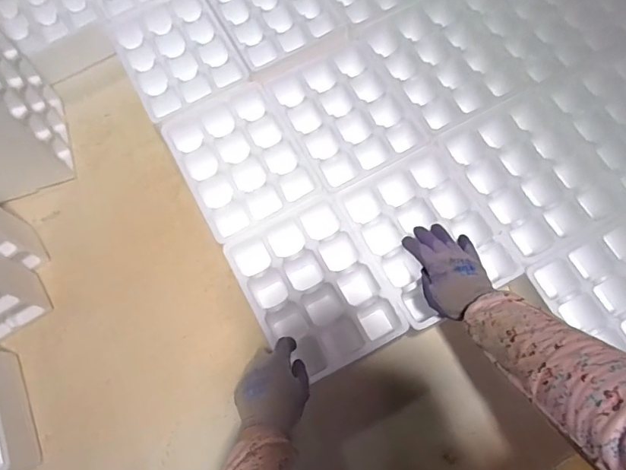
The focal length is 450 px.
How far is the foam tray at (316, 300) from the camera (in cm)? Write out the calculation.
Endpoints: (283, 215), (359, 358)
Physical size ≈ 24.7 cm
Size in pixels = √((359 − 283)² + (358 − 215)²) = 162 px
Distance from the camera = focal length × physical size / size in pixels = 450 × 24.7 / 162 = 68.6 cm
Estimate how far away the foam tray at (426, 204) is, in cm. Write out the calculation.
Endpoints: (352, 186), (434, 323)
Physical size ≈ 24.7 cm
Size in pixels = √((434 − 352)² + (323 − 186)²) = 160 px
Distance from the camera = focal length × physical size / size in pixels = 450 × 24.7 / 160 = 69.5 cm
